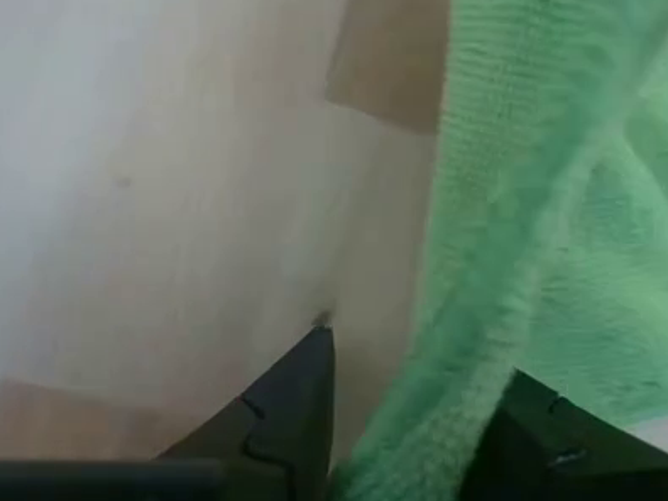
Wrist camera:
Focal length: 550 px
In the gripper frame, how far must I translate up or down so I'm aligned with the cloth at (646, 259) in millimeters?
up by 7 mm
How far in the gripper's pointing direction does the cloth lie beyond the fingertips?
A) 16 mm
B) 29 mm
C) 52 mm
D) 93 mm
B
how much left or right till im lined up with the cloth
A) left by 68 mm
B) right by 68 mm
B
